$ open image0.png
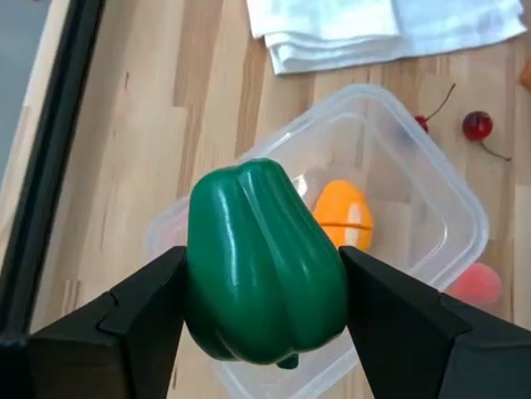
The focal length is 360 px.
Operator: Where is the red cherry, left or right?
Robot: right
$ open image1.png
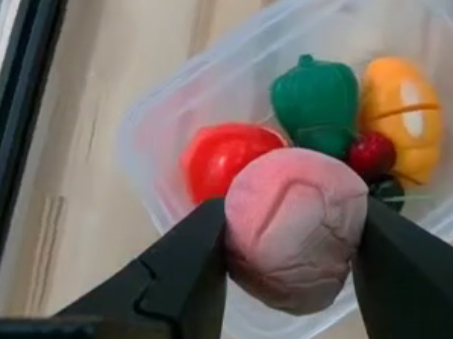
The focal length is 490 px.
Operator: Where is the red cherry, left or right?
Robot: right
